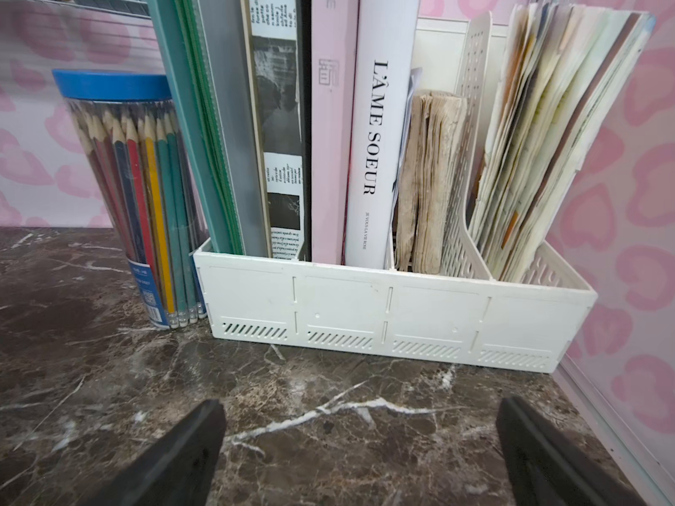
Prompt: For my depth test, please say which of point (x=272, y=24) and point (x=668, y=258) is the farther object.
Response: point (x=668, y=258)

Prompt: Estimate how far from the lens the pencil jar at (x=140, y=197) is. Measure in mm.
Response: 230

Prompt: Tell me the depth offset from point (x=237, y=165) to point (x=610, y=297). Measure in mm.
Response: 55

Prompt: Which one is closer to the lens, point (x=132, y=320) or the white file rack at (x=394, y=311), in this image?
Response: white file rack at (x=394, y=311)

